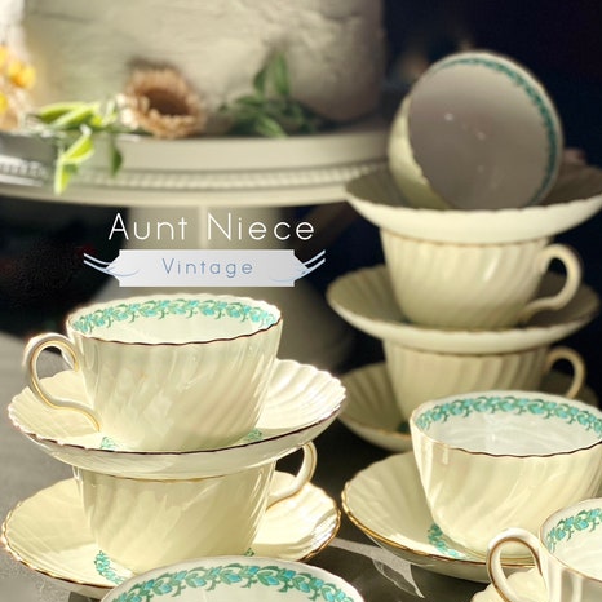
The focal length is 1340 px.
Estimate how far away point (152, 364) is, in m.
0.586
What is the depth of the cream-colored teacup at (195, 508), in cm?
62.0
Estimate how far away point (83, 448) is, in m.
0.616
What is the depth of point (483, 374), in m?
0.840
